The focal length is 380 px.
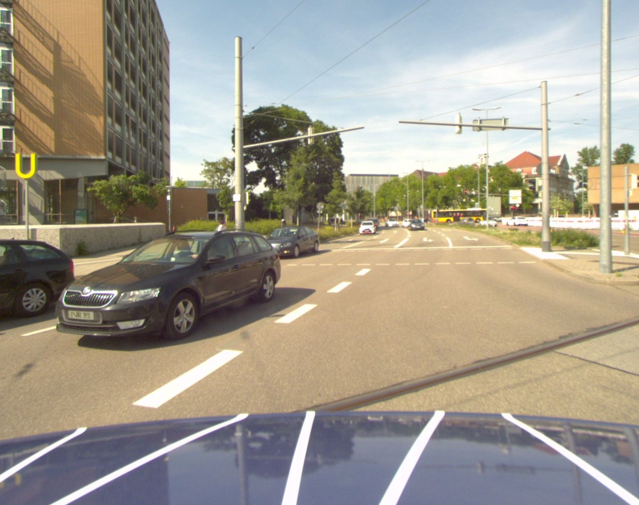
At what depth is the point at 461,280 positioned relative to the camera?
37.6ft

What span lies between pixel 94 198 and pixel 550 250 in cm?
3963

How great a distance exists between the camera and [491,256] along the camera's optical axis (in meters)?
17.9

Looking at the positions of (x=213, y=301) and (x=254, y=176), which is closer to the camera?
(x=213, y=301)

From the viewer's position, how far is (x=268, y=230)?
37.6 meters

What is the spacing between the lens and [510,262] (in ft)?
50.7

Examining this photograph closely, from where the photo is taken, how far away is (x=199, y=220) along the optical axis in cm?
3683

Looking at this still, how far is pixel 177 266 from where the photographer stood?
693cm

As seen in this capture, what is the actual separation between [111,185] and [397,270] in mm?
31257

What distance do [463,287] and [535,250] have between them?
11.2m

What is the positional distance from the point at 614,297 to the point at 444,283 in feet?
12.6

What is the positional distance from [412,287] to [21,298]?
8.69 m

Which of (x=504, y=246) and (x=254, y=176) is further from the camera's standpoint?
(x=254, y=176)

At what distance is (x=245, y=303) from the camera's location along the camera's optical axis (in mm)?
6810

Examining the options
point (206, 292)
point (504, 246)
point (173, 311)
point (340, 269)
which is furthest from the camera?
point (504, 246)

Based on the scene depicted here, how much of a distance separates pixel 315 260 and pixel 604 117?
1131cm

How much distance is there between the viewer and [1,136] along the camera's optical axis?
33.5m

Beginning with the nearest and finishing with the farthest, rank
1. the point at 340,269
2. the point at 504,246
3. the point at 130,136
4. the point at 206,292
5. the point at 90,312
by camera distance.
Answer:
the point at 90,312 < the point at 206,292 < the point at 340,269 < the point at 504,246 < the point at 130,136

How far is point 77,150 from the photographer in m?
34.9

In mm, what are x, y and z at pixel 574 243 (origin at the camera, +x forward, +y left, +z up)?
(19772, -12924, 527)

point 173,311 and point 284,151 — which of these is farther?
point 284,151

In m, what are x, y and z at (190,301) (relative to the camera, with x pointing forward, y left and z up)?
(5.49, 1.86, -0.69)

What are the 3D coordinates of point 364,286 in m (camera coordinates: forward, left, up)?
(11.01, -1.27, -0.94)
